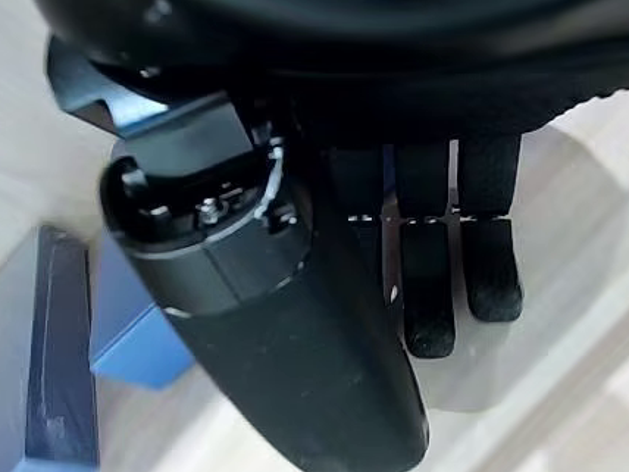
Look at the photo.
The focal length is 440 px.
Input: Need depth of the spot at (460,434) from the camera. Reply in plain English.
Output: The distance from the camera to the spot at (460,434) comes out to 133 millimetres.
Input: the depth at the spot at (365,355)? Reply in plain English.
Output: The distance between the lens and the spot at (365,355) is 70 millimetres.
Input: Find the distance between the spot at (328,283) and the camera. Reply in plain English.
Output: In camera coordinates, the spot at (328,283) has a depth of 63 millimetres.
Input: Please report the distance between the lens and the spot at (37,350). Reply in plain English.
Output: The spot at (37,350) sits 272 millimetres from the camera.
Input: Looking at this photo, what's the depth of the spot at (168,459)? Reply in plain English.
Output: The spot at (168,459) has a depth from the camera of 211 millimetres.
